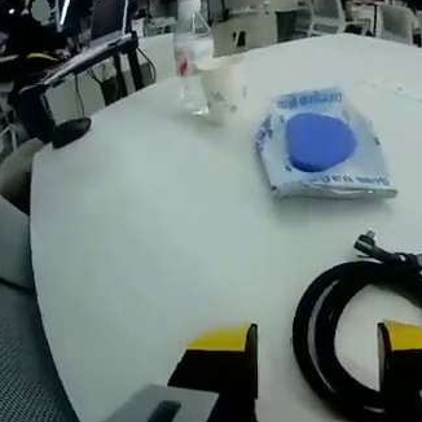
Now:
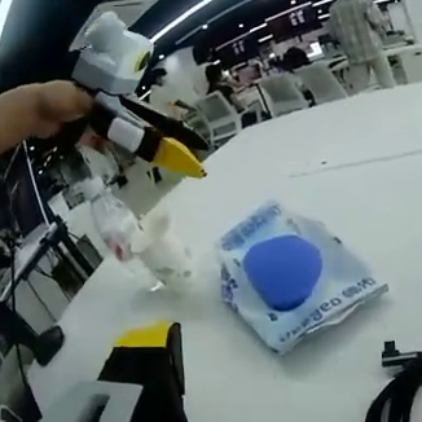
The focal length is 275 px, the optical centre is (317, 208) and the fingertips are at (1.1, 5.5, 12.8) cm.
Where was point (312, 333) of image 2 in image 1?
[314, 190]
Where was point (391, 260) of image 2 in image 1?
[411, 181]
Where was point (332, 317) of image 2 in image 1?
[337, 187]
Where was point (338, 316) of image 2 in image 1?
[343, 190]
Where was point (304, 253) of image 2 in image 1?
[343, 137]
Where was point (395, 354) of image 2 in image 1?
[371, 242]
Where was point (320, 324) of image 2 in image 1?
[324, 186]
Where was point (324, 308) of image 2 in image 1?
[335, 178]
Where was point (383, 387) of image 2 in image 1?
[341, 263]
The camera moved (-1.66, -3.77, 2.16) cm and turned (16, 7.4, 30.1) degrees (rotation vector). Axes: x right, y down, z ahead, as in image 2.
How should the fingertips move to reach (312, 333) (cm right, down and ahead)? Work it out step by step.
Match in image 1: (314, 190)
Lens distortion: too large to triangulate
Depth ≈ 20.4 cm
Right of the camera ≈ -0.4 cm
Down from the camera ≈ 10.0 cm
From the fingertips = (right, down, depth) - fingertips = (-0.4, 10.0, 20.4) - (1.1, 5.5, 12.8) = (-1.5, 4.5, 7.6) cm
Is that point where the fingertips would close? no
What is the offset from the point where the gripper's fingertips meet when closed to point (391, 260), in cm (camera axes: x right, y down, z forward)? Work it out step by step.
Match in image 1: (411, 181)
Lens distortion: too large to triangulate
Depth ≈ 24.4 cm
Right of the camera ≈ 6.8 cm
Down from the camera ≈ 4.8 cm
From the fingertips = (right, down, depth) - fingertips = (6.8, 4.8, 24.4) - (1.1, 5.5, 12.8) = (5.7, -0.7, 11.6) cm
Is that point where the fingertips would close? no
